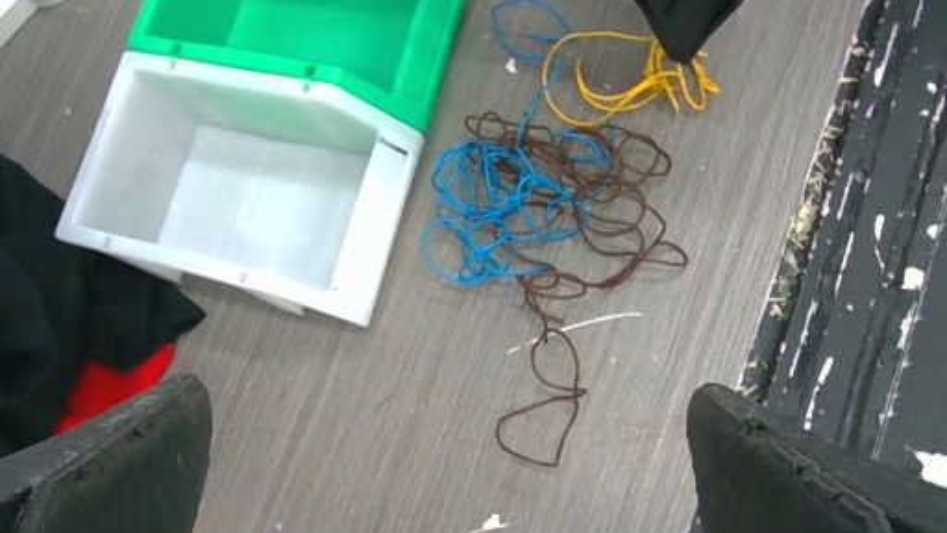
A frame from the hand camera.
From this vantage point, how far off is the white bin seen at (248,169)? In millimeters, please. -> roughly 527 mm
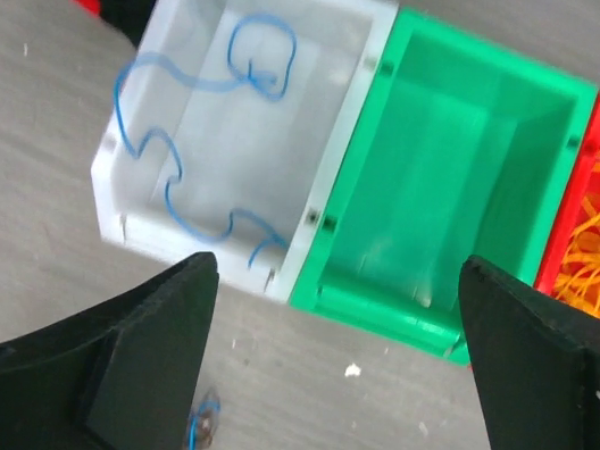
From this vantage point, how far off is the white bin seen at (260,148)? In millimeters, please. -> roughly 334 mm
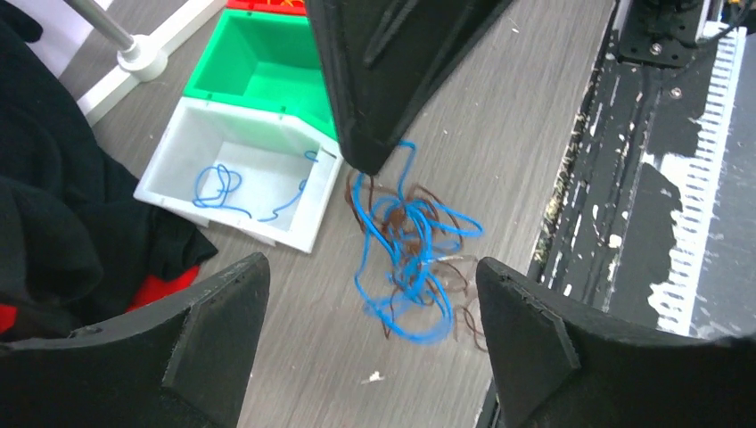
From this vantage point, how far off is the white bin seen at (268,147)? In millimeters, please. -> roughly 447 mm
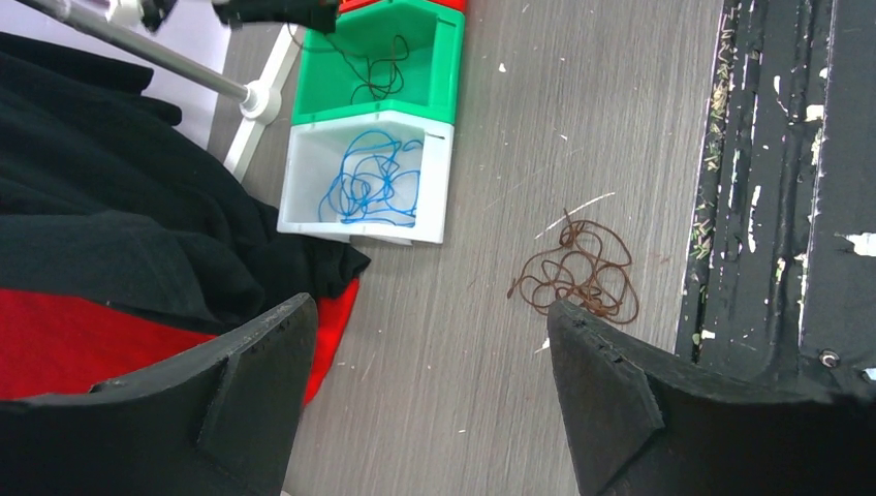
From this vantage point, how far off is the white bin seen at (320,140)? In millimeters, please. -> roughly 497 mm
